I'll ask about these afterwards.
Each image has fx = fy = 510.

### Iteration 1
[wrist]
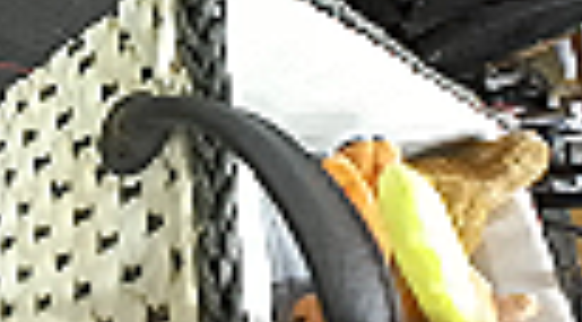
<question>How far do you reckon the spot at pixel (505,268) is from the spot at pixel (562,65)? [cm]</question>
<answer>about 232 cm</answer>
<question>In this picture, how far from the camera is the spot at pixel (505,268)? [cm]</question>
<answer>about 48 cm</answer>
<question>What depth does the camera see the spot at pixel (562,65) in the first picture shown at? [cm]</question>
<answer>about 248 cm</answer>

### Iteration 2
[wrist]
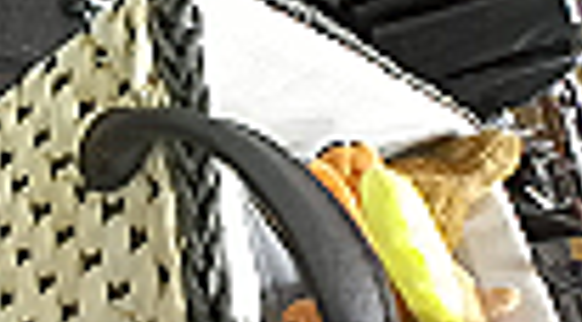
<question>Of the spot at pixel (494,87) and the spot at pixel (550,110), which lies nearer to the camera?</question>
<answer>the spot at pixel (494,87)</answer>
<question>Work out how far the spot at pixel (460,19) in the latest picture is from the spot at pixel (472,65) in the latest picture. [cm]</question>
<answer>about 15 cm</answer>
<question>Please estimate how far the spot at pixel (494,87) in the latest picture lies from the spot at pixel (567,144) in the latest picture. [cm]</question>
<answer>about 49 cm</answer>
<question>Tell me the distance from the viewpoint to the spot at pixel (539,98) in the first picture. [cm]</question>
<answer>about 175 cm</answer>
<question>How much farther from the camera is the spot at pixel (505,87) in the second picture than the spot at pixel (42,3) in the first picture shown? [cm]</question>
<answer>48 cm</answer>
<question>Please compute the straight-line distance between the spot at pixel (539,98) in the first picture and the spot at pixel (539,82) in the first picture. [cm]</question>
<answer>about 8 cm</answer>
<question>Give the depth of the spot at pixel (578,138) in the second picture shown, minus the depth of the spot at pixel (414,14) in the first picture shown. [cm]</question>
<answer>37 cm</answer>
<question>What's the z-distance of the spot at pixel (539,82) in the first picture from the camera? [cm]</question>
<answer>about 169 cm</answer>
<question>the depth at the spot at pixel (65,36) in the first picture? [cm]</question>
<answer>about 104 cm</answer>
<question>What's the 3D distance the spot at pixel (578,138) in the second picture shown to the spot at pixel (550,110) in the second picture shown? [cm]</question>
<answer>about 25 cm</answer>
